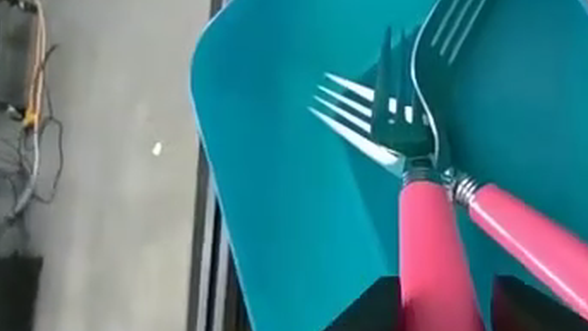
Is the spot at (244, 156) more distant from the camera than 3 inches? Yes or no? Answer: Yes
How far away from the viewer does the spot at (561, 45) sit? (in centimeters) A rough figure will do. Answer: Approximately 18 centimeters
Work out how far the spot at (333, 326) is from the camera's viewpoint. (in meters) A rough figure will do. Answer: Approximately 0.08 meters
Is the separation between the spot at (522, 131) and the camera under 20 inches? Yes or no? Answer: Yes
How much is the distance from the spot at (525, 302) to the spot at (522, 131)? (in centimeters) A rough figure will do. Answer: Approximately 11 centimeters
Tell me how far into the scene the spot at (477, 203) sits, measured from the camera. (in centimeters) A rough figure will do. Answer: Approximately 16 centimeters
